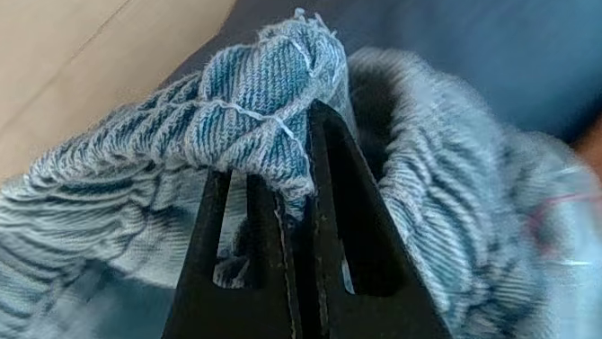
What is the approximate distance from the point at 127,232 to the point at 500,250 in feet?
0.276

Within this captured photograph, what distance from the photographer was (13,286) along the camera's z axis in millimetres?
144

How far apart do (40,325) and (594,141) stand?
0.723ft

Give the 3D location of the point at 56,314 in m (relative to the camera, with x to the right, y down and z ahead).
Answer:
(-0.064, 0.038, 0.148)

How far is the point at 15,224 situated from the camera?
0.452 ft

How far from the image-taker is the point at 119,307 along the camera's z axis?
14.9 centimetres

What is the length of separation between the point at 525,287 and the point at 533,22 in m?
0.162

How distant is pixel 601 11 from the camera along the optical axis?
0.261 metres

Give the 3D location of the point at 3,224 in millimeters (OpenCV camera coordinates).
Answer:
(-74, 14, 138)

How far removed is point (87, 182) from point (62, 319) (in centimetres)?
4.2

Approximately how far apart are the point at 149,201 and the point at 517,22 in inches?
7.59

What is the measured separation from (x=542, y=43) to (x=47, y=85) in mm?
734

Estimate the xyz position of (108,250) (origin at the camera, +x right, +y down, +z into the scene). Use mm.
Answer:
(-48, 20, 141)

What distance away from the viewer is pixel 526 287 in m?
0.134

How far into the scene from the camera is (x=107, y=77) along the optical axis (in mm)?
832

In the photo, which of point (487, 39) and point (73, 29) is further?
point (73, 29)

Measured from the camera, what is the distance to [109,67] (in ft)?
2.723

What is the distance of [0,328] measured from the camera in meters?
0.148

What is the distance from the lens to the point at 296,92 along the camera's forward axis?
11.0 centimetres
